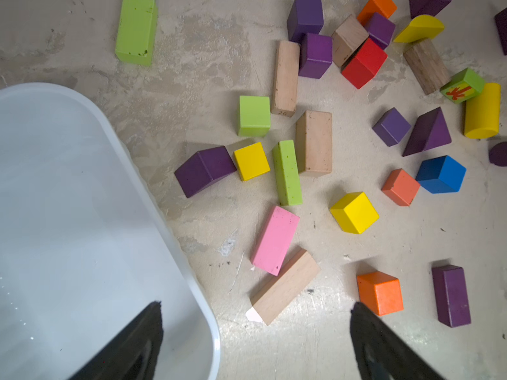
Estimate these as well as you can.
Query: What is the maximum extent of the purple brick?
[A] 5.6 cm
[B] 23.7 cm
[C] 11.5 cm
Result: [A] 5.6 cm
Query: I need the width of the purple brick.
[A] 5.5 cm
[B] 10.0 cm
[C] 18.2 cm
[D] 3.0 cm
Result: [D] 3.0 cm
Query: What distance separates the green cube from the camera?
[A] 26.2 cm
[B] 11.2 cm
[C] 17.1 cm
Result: [A] 26.2 cm
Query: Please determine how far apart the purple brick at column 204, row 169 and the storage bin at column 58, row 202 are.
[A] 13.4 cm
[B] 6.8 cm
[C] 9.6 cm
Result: [A] 13.4 cm
